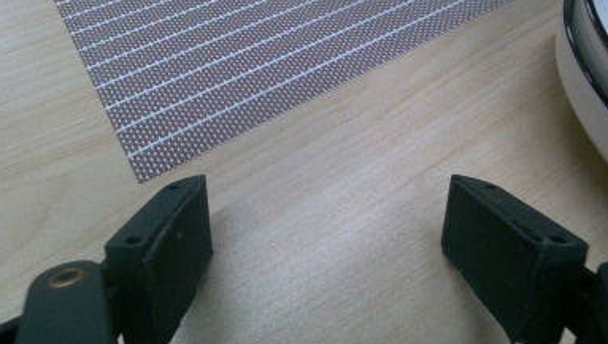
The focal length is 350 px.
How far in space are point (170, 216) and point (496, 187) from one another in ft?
0.240

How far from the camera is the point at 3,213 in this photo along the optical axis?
0.107 meters

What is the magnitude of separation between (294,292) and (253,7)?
0.430 feet

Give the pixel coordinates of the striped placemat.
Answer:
(275,57)

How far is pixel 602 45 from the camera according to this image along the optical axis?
9.5cm

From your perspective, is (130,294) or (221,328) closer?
(130,294)

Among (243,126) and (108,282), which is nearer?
(108,282)

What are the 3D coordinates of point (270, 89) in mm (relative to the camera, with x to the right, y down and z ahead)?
(-13, -33, 136)

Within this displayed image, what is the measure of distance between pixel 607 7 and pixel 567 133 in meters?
0.046

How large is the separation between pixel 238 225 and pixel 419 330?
0.060m

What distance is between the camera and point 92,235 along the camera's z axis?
0.104 meters

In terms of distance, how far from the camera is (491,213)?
7.0 cm

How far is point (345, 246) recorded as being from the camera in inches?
4.16

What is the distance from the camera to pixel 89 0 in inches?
6.39

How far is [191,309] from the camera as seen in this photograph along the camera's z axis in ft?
0.311

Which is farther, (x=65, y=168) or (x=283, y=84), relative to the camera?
(x=283, y=84)

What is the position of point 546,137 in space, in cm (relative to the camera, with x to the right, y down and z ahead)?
(9.0, -1.3, 13.0)

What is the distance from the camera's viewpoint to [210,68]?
0.462 feet
